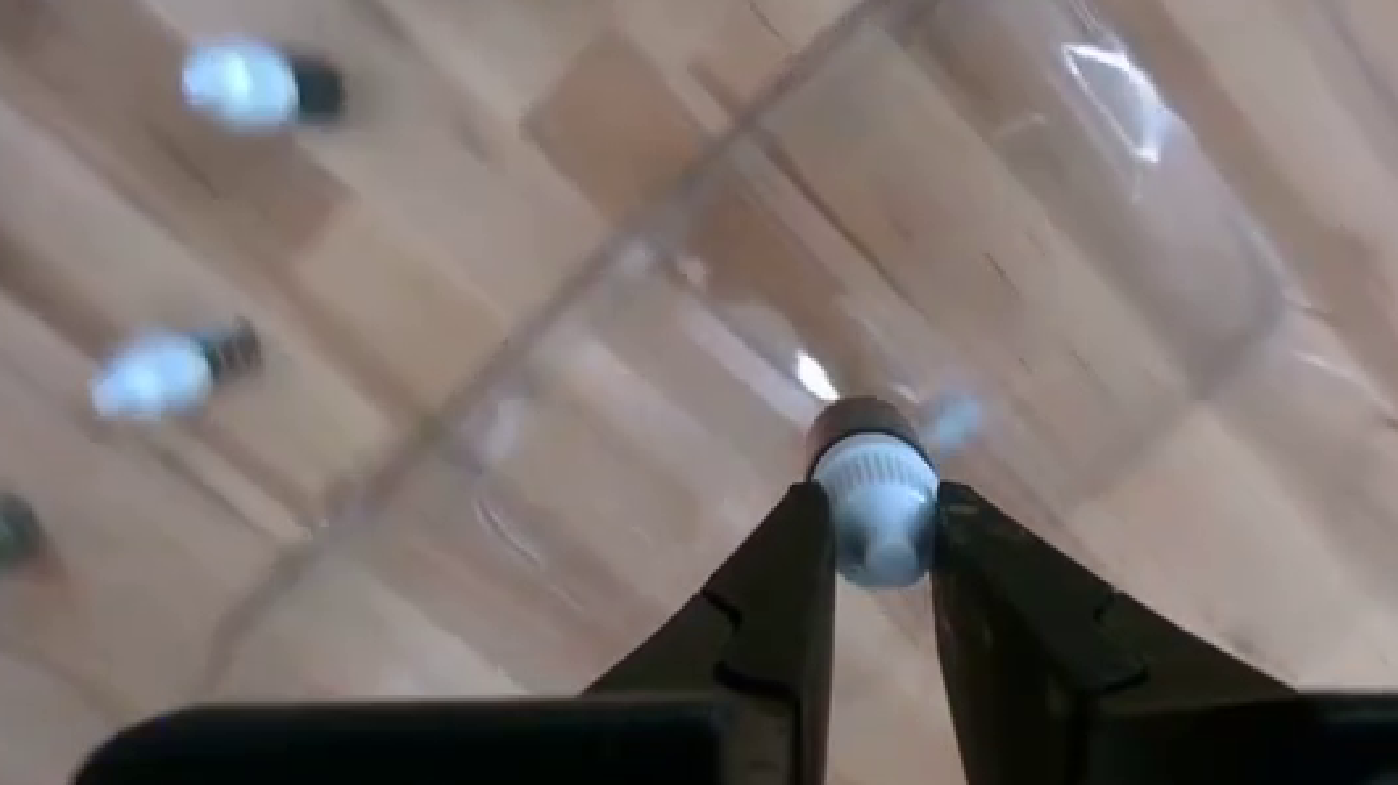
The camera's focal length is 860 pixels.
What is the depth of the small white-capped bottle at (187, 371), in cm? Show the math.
Physical size ≈ 4.2 cm
Opposite edges: (94, 382), (256, 364)
Apparent size = √((256 − 94)² + (382 − 364)²) = 163 px
Distance from the camera = focal length × physical size ÷ apparent size = 860 × 4.2 ÷ 163 = 22.2 cm
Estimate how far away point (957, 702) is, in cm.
9.0
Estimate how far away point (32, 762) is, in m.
0.27
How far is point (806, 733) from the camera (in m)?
0.07
